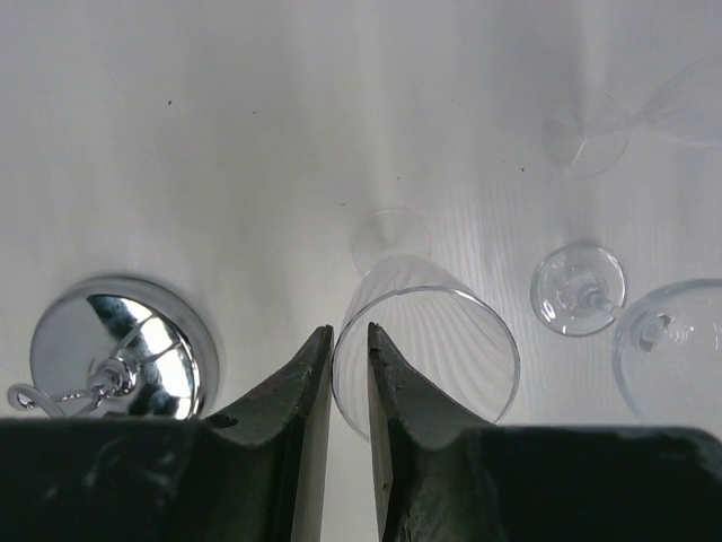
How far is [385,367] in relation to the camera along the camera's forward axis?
0.339 ft

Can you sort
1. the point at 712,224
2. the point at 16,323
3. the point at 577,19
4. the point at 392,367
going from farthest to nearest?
the point at 16,323 > the point at 712,224 > the point at 577,19 > the point at 392,367

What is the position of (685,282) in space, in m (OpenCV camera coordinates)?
(0.239, 0.006, 0.321)

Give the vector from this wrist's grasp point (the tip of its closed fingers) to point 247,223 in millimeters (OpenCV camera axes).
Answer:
(-81, -59, 181)

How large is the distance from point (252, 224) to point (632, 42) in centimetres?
29.0

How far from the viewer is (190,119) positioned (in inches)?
12.48

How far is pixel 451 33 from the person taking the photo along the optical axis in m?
0.296

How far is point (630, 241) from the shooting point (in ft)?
1.041

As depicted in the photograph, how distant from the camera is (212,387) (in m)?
0.349

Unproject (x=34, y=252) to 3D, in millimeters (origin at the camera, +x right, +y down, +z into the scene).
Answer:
(-257, -18, 343)

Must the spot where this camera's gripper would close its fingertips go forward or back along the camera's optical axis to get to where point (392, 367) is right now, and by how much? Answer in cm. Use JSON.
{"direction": "back", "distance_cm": 4.6}

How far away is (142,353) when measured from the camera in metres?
0.334

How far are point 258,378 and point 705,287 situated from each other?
1.132 ft

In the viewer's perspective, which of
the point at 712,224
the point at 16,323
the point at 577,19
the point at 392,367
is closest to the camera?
the point at 392,367

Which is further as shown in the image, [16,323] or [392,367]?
[16,323]

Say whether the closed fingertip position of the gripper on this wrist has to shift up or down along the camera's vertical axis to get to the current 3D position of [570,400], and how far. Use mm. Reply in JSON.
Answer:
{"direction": "down", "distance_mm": 78}

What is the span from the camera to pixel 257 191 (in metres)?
0.325

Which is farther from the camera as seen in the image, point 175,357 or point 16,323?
point 16,323

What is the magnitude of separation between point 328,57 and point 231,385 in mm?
259

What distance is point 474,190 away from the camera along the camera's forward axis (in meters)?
0.316

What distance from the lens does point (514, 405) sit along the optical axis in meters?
0.348

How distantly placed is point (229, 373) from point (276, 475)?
32.7cm

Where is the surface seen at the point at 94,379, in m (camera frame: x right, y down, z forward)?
(-0.197, 0.078, 0.323)

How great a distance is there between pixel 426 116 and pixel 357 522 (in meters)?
0.334

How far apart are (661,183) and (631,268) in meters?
0.062

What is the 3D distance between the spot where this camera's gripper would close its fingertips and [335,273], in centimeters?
18.7

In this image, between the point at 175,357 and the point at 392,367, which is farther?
the point at 175,357
